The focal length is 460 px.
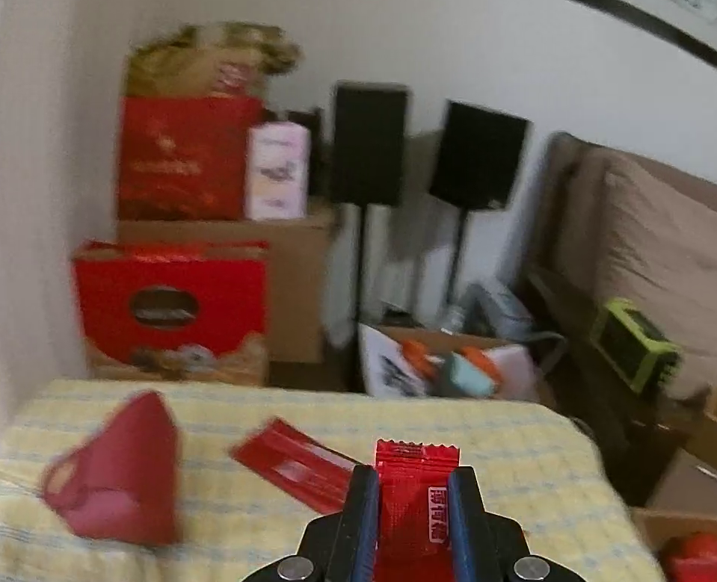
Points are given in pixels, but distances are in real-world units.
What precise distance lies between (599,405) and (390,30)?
0.925 meters

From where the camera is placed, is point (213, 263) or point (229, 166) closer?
point (213, 263)

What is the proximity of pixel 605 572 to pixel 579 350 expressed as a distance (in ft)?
1.584

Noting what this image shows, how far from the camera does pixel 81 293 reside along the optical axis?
63.3 cm

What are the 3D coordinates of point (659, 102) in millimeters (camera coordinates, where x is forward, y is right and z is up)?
(1019, 810, 569)

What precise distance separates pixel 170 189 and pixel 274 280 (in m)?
0.235

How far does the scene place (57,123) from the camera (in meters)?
0.440

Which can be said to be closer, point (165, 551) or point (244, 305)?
point (165, 551)

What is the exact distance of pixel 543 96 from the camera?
3.405ft

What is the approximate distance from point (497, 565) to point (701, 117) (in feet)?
4.859

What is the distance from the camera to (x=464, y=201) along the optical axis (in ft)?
3.174

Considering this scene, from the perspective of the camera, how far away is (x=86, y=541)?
0.882 ft

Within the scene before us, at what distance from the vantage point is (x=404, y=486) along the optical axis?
0.361ft

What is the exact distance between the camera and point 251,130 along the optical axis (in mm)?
716

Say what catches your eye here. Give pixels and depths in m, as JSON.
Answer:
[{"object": "flat red packet", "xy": [295, 464], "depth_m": 0.371}, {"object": "sofa", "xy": [677, 255], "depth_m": 0.852}, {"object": "dark red pouch", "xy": [123, 486], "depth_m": 0.261}, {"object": "red snack packet", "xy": [414, 516], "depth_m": 0.106}]

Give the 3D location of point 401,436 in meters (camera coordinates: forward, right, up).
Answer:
(0.424, 0.040, -0.139)

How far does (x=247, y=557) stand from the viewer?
0.283 meters

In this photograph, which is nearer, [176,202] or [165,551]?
[165,551]
